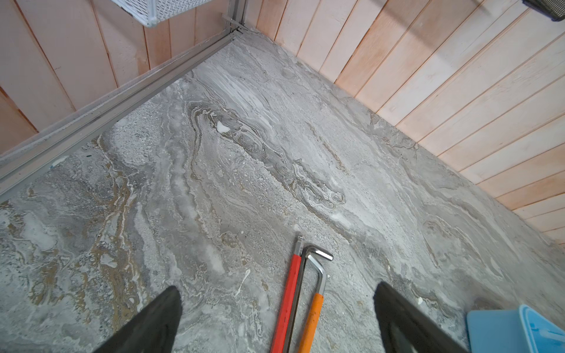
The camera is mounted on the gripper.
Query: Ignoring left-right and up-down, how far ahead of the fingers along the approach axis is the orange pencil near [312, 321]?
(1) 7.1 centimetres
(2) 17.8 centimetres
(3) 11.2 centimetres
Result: 1
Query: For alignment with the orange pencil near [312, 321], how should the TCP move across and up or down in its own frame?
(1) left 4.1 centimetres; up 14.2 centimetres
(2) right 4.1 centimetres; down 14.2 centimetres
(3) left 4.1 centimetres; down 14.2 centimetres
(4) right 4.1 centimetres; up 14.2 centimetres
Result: 2
